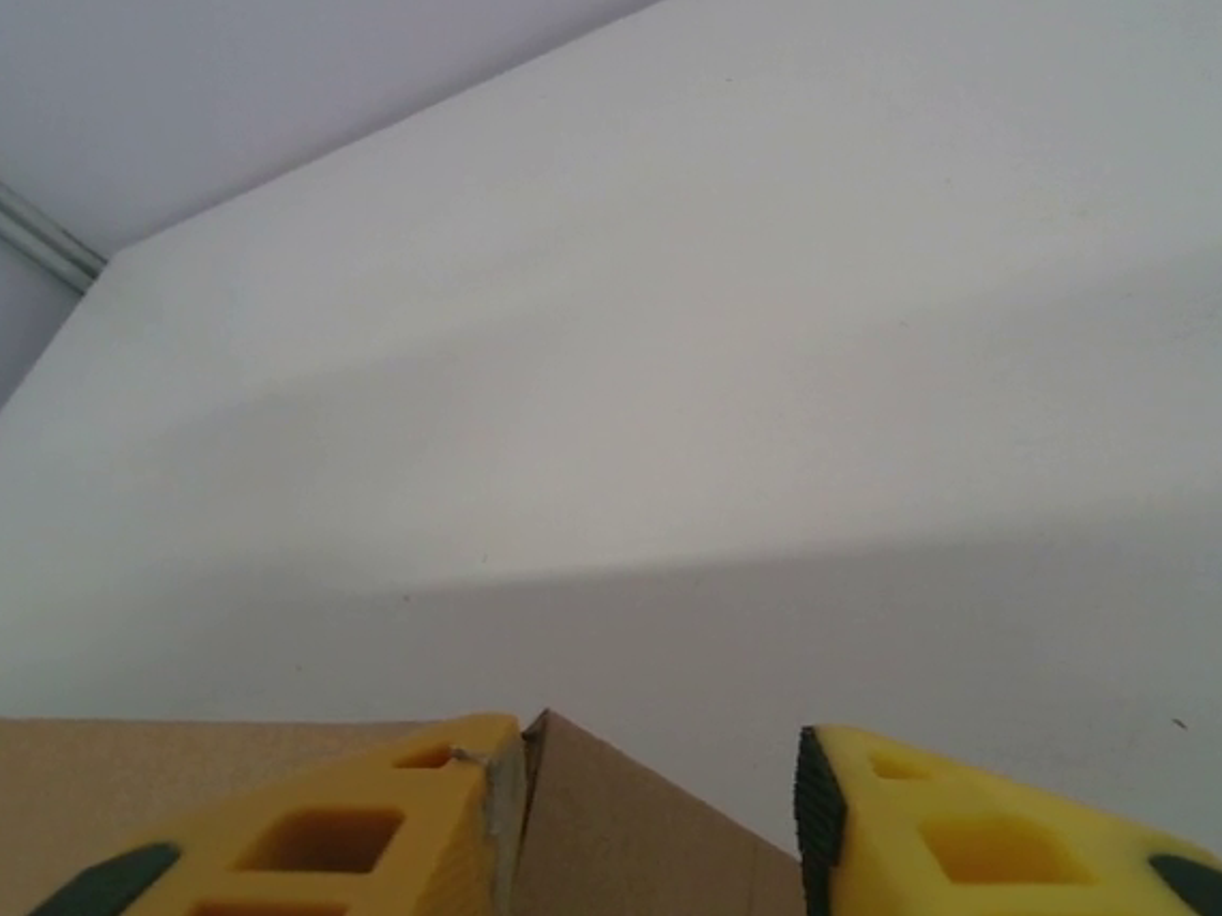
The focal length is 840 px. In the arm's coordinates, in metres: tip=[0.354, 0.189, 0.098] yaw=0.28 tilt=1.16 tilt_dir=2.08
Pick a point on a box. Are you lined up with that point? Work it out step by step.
Box: pixel (636, 865)
Where the gripper would land if lowered vertically: (897, 900)
Error right in the image ~ -0.025 m
Error up in the image ~ -0.001 m
Image right, in the arm's axes = (cos(yaw), sin(yaw)) = (cos(0.28), sin(0.28)) = (0.961, 0.276)
Image up, in the arm's axes = (-sin(yaw), cos(yaw)) = (-0.276, 0.961)
Move = error right * image right + error up * image up = -0.025 * (0.961, 0.276) + (-0.001) * (-0.276, 0.961) = (-0.024, -0.008) m
Target = tip + move = (0.354, 0.189) + (-0.024, -0.008) = (0.330, 0.181) m
Length of the move = sqrt((-0.024)**2 + (-0.008)**2) = 0.025 m
Lined up (within 0.02 m)? 0.025 >= 0.02, so no
